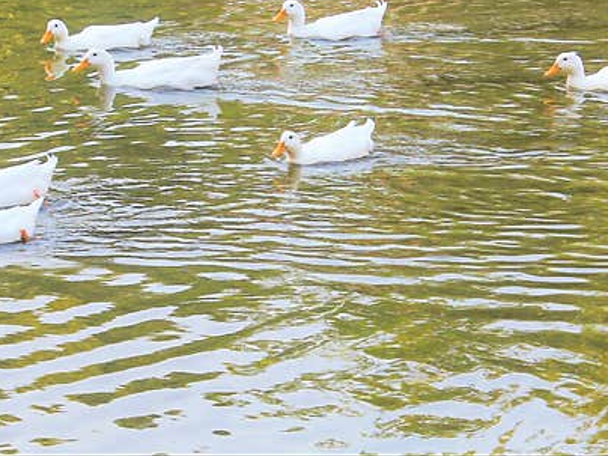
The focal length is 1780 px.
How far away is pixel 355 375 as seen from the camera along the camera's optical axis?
44.1 ft

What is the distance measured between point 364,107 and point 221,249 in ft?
20.2

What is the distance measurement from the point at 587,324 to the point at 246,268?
296 centimetres

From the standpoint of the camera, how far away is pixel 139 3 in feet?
91.9

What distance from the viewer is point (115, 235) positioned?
16.3m

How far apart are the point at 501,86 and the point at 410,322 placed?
9300 mm

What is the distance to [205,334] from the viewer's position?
553 inches

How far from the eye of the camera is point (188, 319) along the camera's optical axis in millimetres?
14327

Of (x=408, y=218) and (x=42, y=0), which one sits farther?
(x=42, y=0)

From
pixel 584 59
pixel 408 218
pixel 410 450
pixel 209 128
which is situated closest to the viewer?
pixel 410 450

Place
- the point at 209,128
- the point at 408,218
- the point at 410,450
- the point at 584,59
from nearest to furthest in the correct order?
the point at 410,450 < the point at 408,218 < the point at 209,128 < the point at 584,59

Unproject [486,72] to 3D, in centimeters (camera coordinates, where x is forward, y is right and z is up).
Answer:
(2393, 243, 207)

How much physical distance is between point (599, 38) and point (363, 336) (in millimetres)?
13585

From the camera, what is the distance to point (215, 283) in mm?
15140

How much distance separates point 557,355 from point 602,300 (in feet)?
4.49

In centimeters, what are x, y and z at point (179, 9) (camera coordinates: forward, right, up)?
(2749, -192, 338)

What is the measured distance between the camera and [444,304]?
14858 mm

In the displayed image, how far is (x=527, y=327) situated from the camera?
14484 millimetres

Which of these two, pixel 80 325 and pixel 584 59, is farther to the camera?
pixel 584 59

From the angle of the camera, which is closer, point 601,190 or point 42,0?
point 601,190

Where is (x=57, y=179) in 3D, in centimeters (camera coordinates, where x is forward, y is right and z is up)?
(1828, -254, 50)

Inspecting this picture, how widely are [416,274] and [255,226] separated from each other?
6.41 ft

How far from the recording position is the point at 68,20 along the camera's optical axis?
26549mm
